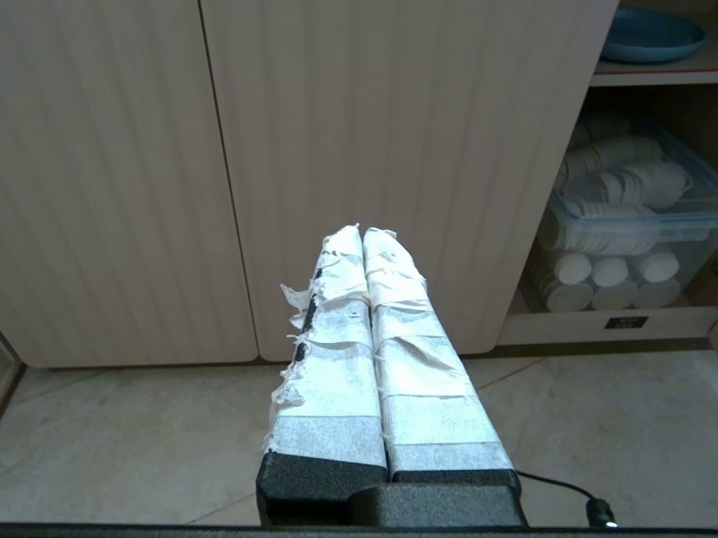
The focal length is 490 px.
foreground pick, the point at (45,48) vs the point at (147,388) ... The point at (45,48).
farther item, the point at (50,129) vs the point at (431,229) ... The point at (431,229).
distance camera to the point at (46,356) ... 800 mm.
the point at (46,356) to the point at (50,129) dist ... 458 mm.
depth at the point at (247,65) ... 505 mm.
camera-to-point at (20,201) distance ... 588 mm.
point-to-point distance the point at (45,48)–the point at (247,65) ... 205 mm.
